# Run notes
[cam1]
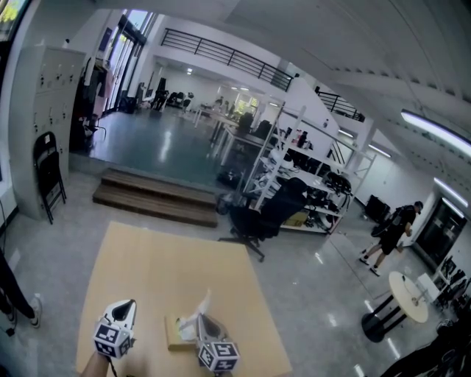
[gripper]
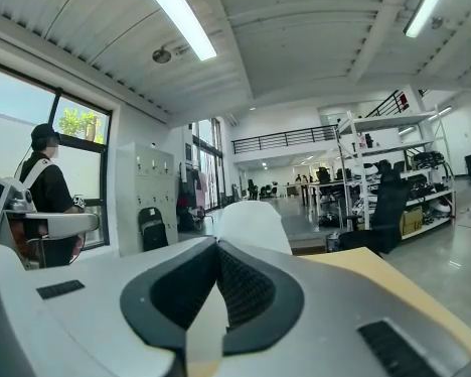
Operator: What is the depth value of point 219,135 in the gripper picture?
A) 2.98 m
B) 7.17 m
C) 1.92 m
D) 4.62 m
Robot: D
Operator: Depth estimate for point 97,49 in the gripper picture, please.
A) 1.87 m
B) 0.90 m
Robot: B
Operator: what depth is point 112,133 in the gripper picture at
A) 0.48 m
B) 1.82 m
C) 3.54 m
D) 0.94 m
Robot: B
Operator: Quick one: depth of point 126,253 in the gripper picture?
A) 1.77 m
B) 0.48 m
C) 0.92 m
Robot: A
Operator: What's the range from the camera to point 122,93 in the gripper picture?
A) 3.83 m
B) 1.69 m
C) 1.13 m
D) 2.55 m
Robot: B
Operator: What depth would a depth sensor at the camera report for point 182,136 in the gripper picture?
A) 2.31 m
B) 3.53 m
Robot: B
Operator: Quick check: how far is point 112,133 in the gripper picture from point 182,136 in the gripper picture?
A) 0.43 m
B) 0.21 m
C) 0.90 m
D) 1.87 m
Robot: D
